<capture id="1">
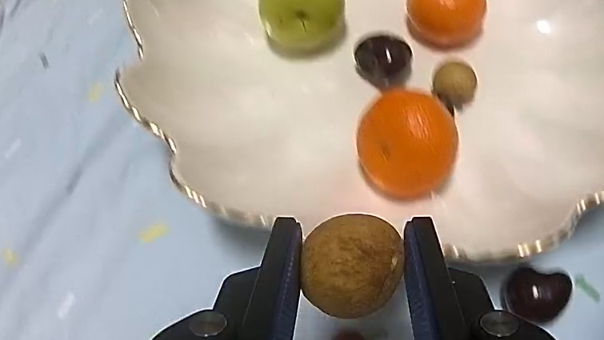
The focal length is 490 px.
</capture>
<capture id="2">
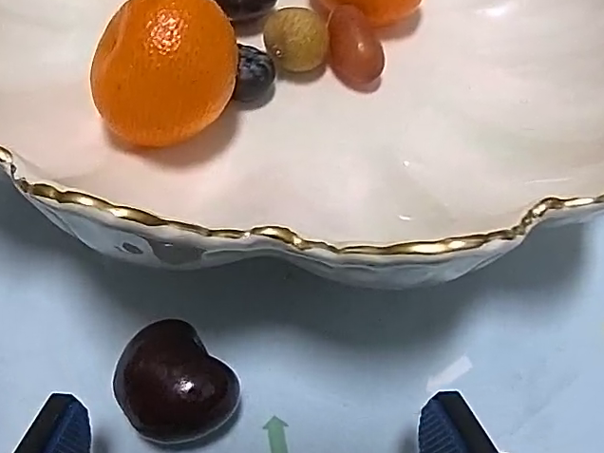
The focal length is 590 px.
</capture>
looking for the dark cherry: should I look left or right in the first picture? Right.
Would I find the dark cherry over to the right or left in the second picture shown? Left.
